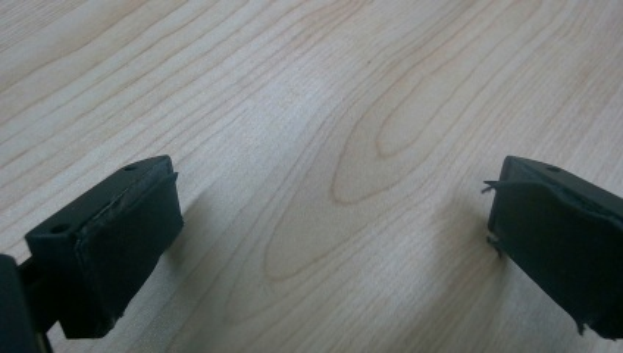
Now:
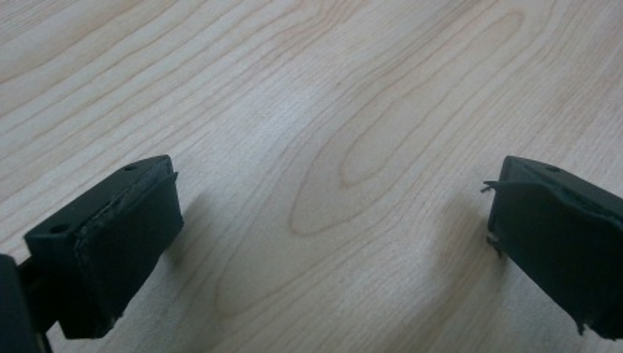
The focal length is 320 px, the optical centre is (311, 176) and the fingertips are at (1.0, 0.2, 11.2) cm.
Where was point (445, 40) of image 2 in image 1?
[470, 18]
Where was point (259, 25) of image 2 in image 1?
[288, 8]
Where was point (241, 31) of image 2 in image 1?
[271, 14]
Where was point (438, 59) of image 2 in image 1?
[463, 37]
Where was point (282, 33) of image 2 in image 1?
[311, 14]
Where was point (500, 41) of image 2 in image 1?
[522, 19]
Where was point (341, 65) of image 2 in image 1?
[370, 44]
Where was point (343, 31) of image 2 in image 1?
[370, 12]
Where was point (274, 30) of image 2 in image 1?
[302, 12]
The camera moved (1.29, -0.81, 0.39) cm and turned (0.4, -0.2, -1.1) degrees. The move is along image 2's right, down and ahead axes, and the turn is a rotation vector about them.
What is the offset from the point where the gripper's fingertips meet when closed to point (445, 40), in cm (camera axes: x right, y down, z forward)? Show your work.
In image 1: (470, 18)
Lens distortion: small
Corrected for the turn = (470, 18) rotated by (-0.4, 0.2, 1.1) degrees = (474, 24)
Parallax in x = 474 - 445 = 29 px
Pixels from centre = 474 - 311 = 163 px
Depth = (focal length * move right - pixels from centre * move ahead) / parallax = (320 * 1.29 - 163 * 0.39) / 29 = (412.8 - 63.57) / 29 = 349.23 / 29 = 12.0 cm
Right of the camera = (x - centre x) * depth / focal length = (445 - 311) * 12.0 / 320 = 5.0 cm
Down from the camera = (y - centre y) * depth / focal length = (40 - 176) * 12.0 / 320 = -5.1 cm
From the fingertips = (right, down, depth) - fingertips = (5.0, -5.1, 12.0) - (1.0, 0.2, 11.2) = (4.0, -5.3, 0.8) cm
Would the fingertips close on that exact spot? no
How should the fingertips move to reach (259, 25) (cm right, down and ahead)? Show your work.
In image 1: (288, 8)
Lens distortion: small
Corrected for the turn = (288, 8) rotated by (-0.4, 0.2, 1.1) degrees = (292, 10)
Parallax in x = 292 - 259 = 33 px
Pixels from centre = 292 - 311 = -19 px
Depth = (focal length * move right - pixels from centre * move ahead) / parallax = (320 * 1.29 - (-19) * 0.39) / 33 = (412.8 - (-7.41)) / 33 = 420.21 / 33 = 12.7 cm
Right of the camera = (x - centre x) * depth / focal length = (259 - 311) * 12.7 / 320 = -2.1 cm
Down from the camera = (y - centre y) * depth / focal length = (25 - 176) * 12.7 / 320 = -6.0 cm
From the fingertips = (right, down, depth) - fingertips = (-2.1, -6.0, 12.7) - (1.0, 0.2, 11.2) = (-3.1, -6.2, 1.5) cm
Would the fingertips close on that exact spot? no
